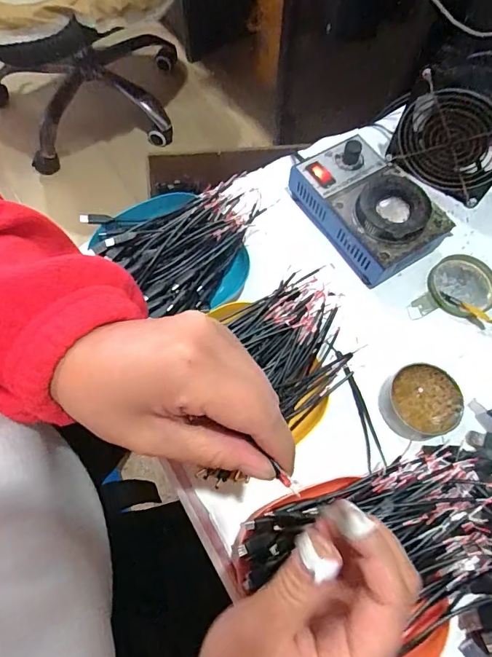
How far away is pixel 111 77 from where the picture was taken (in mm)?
1139

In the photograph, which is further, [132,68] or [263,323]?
[132,68]

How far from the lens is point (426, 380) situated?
39.3 centimetres

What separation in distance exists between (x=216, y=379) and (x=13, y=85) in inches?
54.85

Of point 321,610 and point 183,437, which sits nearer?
point 183,437

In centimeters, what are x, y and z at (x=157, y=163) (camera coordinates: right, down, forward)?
(-16.1, -30.0, 80.4)

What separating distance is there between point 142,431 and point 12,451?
3.92 inches

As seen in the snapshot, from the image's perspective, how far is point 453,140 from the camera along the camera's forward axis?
1.473 feet

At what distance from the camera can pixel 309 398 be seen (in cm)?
37.0

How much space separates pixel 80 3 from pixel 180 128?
44.6 cm

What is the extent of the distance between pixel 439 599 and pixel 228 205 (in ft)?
1.216

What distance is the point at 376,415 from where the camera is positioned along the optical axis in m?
0.392

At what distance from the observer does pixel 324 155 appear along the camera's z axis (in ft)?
1.528

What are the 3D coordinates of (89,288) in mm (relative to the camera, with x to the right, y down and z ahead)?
(-79, -20, 224)

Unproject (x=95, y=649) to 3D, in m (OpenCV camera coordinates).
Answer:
(-0.084, 0.180, 0.248)

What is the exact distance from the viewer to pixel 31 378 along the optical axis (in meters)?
0.204

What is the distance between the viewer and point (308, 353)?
0.380 m

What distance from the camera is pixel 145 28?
1.209 meters

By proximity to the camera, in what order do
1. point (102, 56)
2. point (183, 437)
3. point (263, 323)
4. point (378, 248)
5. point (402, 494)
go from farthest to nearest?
point (102, 56)
point (378, 248)
point (263, 323)
point (402, 494)
point (183, 437)

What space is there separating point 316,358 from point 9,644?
274mm

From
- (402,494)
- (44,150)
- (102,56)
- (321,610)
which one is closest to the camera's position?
(321,610)

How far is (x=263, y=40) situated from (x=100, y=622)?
1.319 meters
